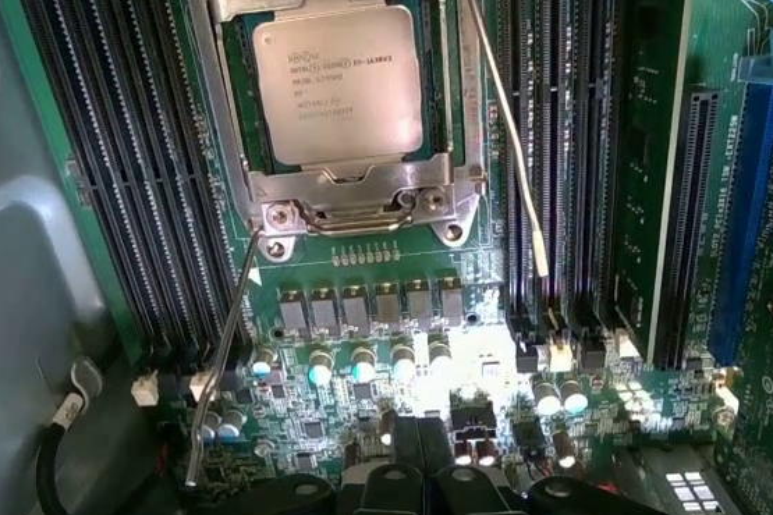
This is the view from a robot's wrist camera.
> Please tell me the depth of the motherboard as seen from the camera.
[A] 19.9 cm
[B] 10.1 cm
[C] 2.6 cm
[D] 5.1 cm
[A] 19.9 cm
> Judging by the image, how wide do you think the cpu is?
[A] 2.3 cm
[B] 4.3 cm
[B] 4.3 cm
